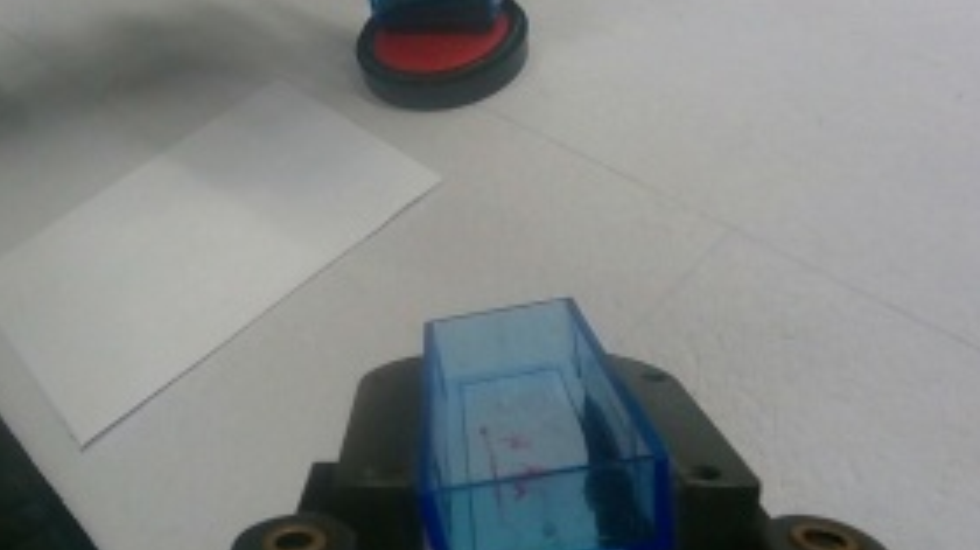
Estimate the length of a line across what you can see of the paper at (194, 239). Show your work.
True size: about 14.7 cm
Endpoints: (25, 363), (353, 123)
Size in the image = sqrt((353 - 25)^2 + (363 - 123)^2) = 406 px
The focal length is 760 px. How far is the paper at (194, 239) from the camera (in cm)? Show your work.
Depth = focal length * true size / size in the image = 760 * 14.7 / 406 = 27.5 cm
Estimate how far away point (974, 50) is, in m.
0.268
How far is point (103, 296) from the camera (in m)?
0.264
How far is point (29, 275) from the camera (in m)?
0.276
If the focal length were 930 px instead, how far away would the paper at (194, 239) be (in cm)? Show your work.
Depth = focal length * true size / size in the image = 930 * 14.7 / 406 = 33.7 cm
